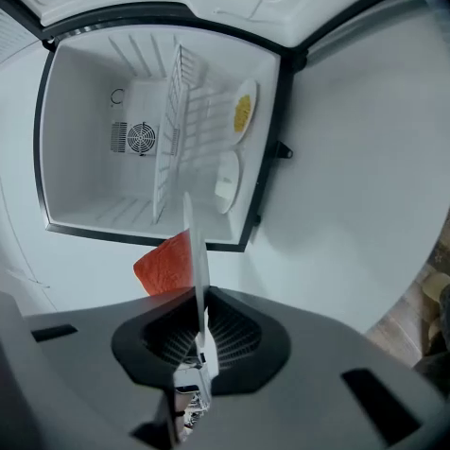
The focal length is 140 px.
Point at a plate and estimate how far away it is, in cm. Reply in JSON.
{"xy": [228, 177], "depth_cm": 34.1}
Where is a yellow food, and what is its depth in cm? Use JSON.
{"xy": [242, 110], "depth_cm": 25.4}
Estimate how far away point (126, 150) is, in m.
0.363
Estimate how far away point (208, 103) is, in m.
0.342
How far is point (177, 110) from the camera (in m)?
0.337
